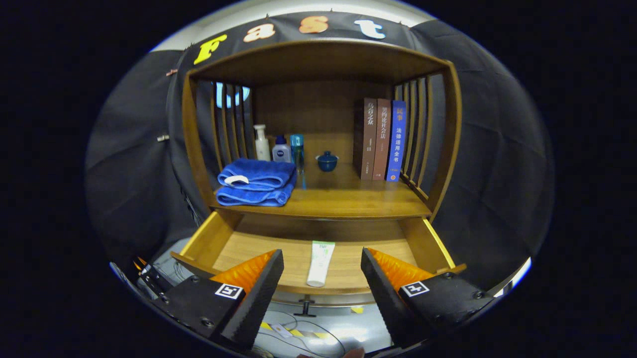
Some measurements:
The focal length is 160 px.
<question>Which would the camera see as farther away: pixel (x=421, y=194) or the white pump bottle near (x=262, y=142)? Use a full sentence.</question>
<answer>Of pixel (x=421, y=194) and the white pump bottle near (x=262, y=142), the one sitting further away is the white pump bottle near (x=262, y=142).</answer>
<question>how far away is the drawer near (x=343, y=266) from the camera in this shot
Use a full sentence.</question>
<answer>The z-distance from the camera to the drawer near (x=343, y=266) is 32.2 cm.</answer>
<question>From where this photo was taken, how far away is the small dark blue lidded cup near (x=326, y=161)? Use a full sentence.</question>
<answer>The scene depth at the small dark blue lidded cup near (x=326, y=161) is 50.4 cm.</answer>
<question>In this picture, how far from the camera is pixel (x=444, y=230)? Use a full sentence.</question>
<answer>Relative to the camera, pixel (x=444, y=230) sits at a depth of 74.4 cm.</answer>
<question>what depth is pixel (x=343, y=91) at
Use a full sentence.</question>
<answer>Seen from the camera, pixel (x=343, y=91) lies at a depth of 48.7 cm.</answer>
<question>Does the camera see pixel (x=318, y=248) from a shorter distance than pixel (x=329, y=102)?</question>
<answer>yes</answer>
